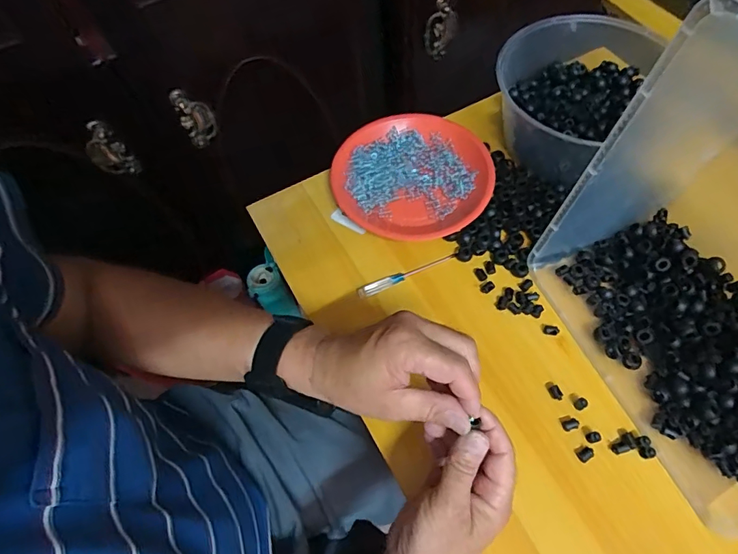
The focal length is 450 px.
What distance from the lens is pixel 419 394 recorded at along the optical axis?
0.32 metres

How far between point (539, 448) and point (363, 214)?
32.1cm

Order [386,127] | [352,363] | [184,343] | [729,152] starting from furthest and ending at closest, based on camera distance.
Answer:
[386,127]
[729,152]
[184,343]
[352,363]

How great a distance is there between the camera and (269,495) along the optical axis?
1.559ft

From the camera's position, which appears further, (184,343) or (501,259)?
(501,259)

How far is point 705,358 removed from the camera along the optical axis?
0.40 metres

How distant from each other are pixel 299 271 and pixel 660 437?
0.41 m

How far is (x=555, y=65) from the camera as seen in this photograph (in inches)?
23.22

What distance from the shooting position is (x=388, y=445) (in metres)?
0.42

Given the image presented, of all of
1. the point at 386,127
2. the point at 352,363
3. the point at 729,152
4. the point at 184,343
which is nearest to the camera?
the point at 352,363

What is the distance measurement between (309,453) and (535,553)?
245 mm

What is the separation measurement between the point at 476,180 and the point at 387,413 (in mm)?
331

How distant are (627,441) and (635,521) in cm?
6.5

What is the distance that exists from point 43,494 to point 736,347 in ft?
1.71

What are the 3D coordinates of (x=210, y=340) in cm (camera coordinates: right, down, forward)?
(-12.6, 5.1, 37.0)

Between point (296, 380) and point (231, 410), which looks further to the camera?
point (231, 410)

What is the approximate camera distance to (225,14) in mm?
539

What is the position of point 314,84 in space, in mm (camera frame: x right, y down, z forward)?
(-86, -307, 723)

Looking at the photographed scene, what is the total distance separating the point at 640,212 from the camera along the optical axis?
1.520 ft

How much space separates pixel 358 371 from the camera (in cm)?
32.1

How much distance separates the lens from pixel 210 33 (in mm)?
561

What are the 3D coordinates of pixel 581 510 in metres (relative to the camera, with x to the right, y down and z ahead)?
(0.190, 0.208, 0.388)

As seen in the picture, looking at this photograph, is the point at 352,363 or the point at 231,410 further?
the point at 231,410
